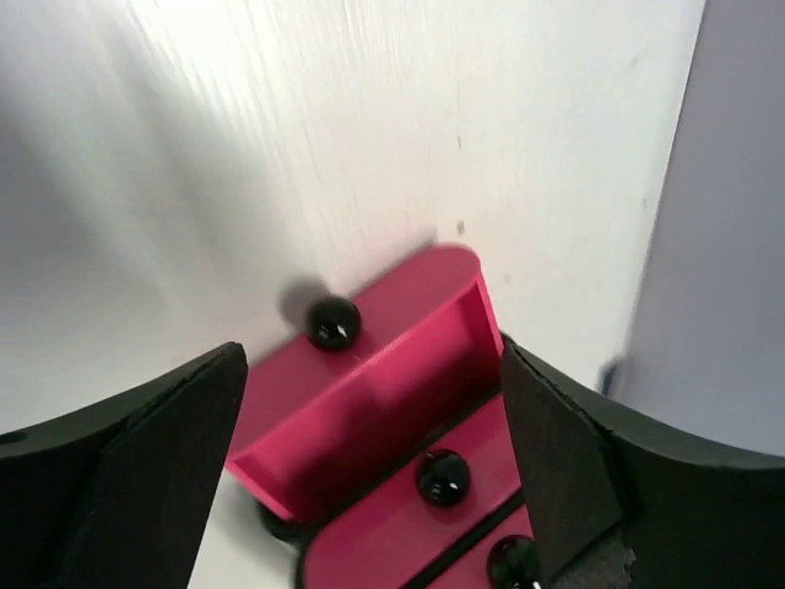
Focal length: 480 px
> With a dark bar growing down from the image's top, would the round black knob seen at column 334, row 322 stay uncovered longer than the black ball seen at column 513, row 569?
no
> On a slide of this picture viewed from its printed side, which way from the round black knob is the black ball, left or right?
right
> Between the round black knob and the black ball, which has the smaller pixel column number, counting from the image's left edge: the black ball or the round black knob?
the round black knob
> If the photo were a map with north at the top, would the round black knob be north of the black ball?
yes
